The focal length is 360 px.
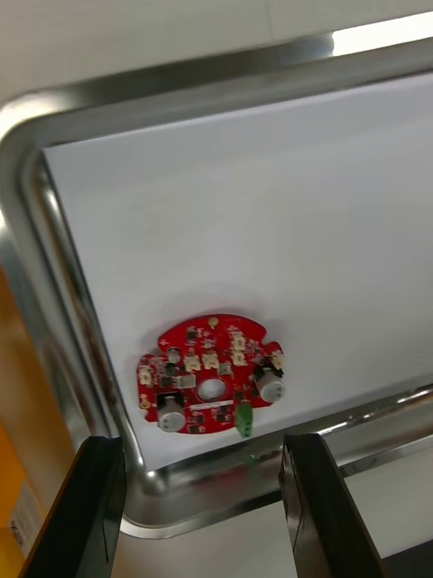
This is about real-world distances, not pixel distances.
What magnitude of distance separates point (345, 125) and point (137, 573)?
0.340 m

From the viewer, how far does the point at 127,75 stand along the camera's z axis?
0.155 meters

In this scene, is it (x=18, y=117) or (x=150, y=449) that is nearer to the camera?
(x=18, y=117)

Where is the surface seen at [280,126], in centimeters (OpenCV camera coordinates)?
(4.1, -8.6, 19.9)

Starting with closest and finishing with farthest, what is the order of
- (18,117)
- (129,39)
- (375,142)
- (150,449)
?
(18,117), (129,39), (375,142), (150,449)

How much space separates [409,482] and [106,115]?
0.345 metres

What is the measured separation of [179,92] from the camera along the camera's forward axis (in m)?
0.162

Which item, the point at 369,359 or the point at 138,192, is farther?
the point at 369,359

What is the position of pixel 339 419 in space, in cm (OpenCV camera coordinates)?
(9.4, 9.9, 25.2)

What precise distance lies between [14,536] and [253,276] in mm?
200

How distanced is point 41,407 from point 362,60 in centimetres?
26.5

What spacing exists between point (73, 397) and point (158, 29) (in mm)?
198

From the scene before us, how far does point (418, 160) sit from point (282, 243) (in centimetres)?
10.0

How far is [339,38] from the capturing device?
0.547 feet

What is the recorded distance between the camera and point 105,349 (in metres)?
0.211

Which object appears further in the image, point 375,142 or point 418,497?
point 418,497

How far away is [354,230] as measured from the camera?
22.2cm

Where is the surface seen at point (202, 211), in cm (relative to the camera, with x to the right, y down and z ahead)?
(-0.3, -3.9, 20.3)

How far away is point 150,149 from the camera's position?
19.0 cm

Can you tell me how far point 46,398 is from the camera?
21.5 centimetres

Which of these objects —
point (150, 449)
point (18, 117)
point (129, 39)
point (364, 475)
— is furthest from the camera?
point (364, 475)

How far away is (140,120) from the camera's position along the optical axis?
7.03 inches

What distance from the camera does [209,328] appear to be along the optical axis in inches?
8.06
